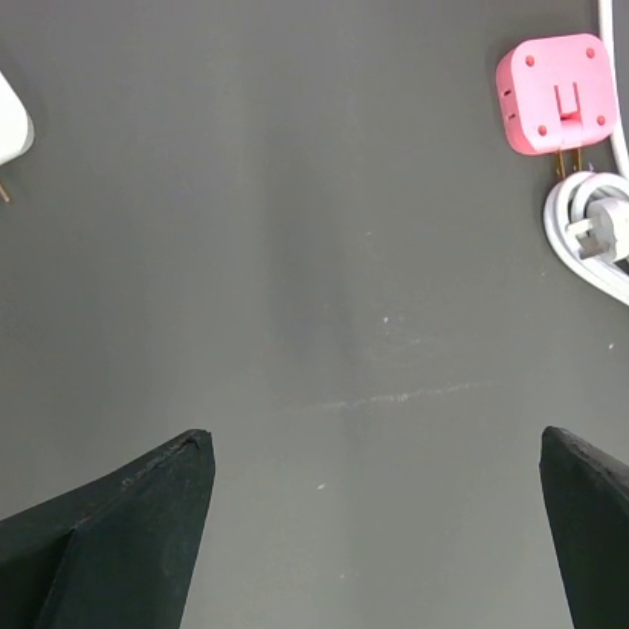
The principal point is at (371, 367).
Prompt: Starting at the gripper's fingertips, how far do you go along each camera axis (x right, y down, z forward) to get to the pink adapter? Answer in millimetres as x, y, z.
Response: (97, -171, 167)

